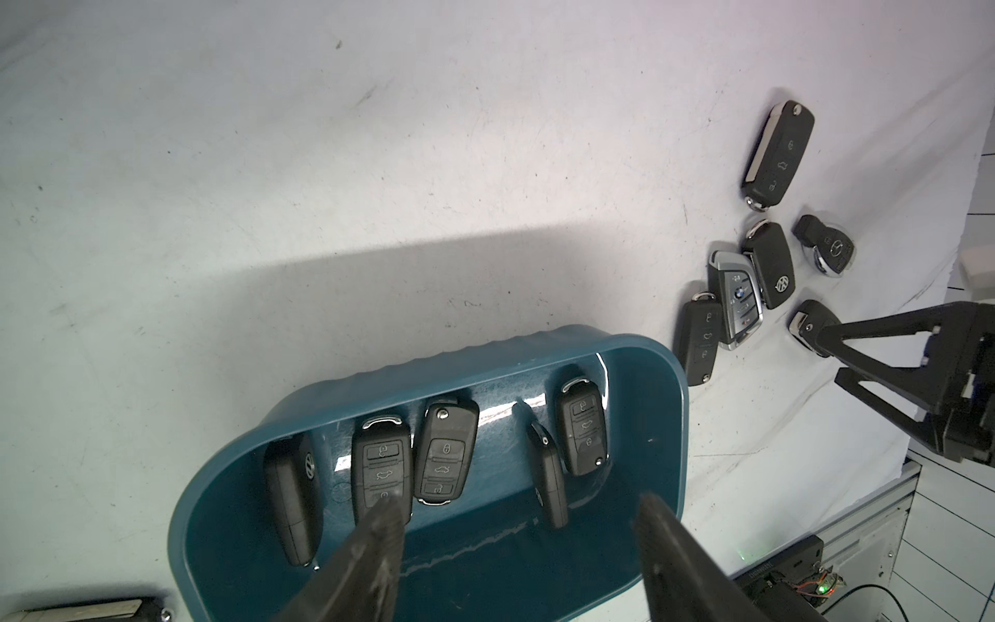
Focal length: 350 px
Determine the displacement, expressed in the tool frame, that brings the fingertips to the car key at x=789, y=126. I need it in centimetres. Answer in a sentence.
The gripper should go 19.0 centimetres right, 8.6 centimetres up and 20.2 centimetres forward.

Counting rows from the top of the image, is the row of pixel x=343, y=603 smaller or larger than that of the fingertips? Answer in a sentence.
The row number is larger for pixel x=343, y=603.

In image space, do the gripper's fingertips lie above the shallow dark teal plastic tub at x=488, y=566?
Yes.

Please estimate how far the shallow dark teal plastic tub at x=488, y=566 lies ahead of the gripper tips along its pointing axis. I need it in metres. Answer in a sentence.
Projected onto the approach axis, the distance from the fingertips to the shallow dark teal plastic tub at x=488, y=566 comes to 0.072 metres.

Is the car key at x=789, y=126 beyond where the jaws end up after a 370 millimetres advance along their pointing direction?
no

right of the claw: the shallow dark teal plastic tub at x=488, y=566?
no

